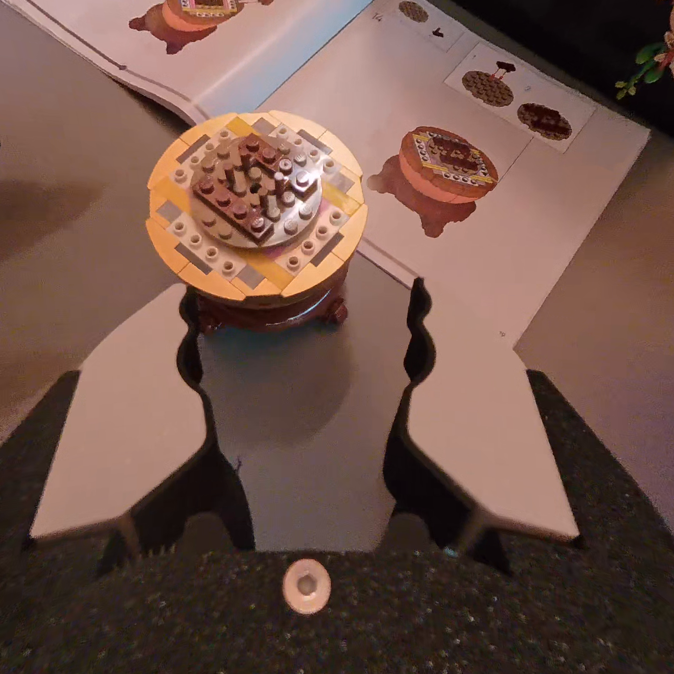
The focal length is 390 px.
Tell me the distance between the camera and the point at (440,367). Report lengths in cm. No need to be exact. 9 cm
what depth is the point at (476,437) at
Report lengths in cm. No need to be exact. 8 cm
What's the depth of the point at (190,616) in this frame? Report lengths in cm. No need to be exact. 5 cm
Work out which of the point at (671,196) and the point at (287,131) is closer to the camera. the point at (287,131)
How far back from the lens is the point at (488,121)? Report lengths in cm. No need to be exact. 24 cm
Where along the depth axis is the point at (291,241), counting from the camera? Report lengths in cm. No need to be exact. 14 cm
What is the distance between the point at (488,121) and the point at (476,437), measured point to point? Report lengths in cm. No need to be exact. 23 cm
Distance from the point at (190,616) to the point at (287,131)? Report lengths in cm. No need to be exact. 15 cm
